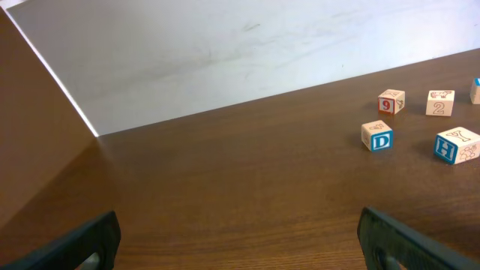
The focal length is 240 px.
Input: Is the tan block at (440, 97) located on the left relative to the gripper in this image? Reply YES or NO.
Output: NO.
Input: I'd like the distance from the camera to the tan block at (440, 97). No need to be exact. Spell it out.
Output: Three hundred sixty-two millimetres.
